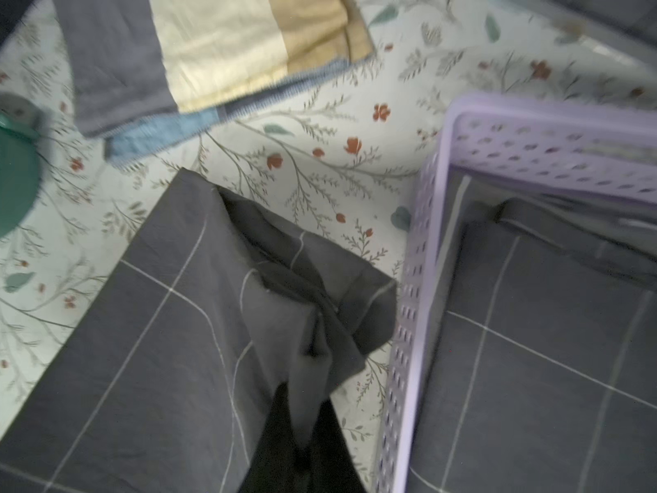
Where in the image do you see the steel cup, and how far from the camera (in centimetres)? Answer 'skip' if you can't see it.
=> skip
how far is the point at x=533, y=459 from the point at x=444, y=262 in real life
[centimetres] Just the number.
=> 11.8
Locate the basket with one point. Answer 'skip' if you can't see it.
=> x=414, y=299
